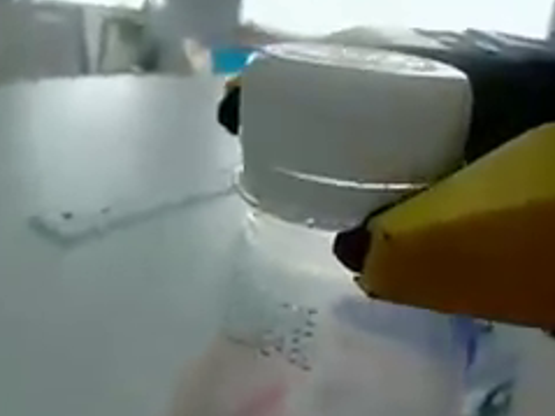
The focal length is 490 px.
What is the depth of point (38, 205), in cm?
39.4
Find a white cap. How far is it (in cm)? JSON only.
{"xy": [349, 128], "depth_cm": 6.1}
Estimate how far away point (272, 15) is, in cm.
272.8
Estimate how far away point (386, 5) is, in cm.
243.4
